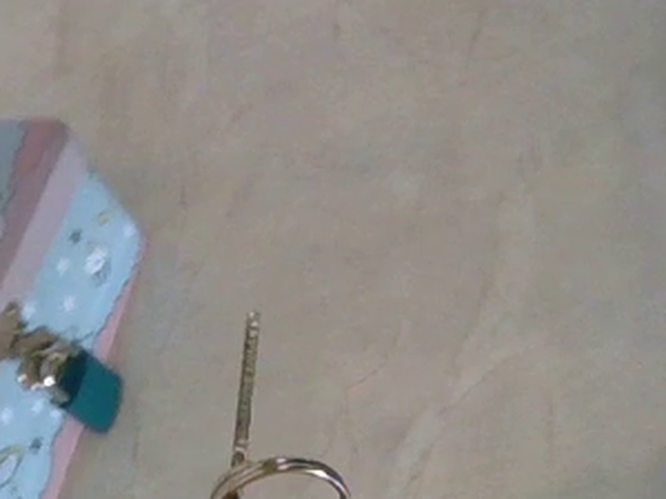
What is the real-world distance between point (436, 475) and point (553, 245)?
0.09 meters

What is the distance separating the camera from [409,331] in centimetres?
32.2

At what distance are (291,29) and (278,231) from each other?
0.392 ft

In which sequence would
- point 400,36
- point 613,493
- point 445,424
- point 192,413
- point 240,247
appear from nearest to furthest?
point 613,493 < point 445,424 < point 192,413 < point 240,247 < point 400,36

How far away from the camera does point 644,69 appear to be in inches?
14.00

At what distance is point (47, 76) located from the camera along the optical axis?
0.47 metres

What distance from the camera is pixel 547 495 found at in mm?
279

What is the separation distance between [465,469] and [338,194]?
0.417 feet

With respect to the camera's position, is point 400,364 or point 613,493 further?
point 400,364

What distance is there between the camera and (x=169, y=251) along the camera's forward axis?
0.37 meters

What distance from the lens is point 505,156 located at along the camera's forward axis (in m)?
0.35

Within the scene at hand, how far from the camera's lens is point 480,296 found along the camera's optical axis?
1.058 feet

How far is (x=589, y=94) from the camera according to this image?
35.6 cm

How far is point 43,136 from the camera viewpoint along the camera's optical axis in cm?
32.3

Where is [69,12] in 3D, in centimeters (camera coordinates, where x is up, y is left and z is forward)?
(13.9, 15.3, 49.2)

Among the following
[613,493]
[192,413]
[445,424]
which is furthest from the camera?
[192,413]

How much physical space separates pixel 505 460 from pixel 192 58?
0.26 meters

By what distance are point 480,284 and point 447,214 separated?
34mm

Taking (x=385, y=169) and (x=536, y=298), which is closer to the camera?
(x=536, y=298)

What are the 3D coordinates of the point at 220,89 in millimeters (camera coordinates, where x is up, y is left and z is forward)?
(77, 55, 419)

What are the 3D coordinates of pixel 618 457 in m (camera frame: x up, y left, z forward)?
(-0.064, -0.087, 0.280)

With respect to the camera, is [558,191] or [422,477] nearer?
[422,477]

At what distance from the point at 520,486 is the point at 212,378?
0.12 meters
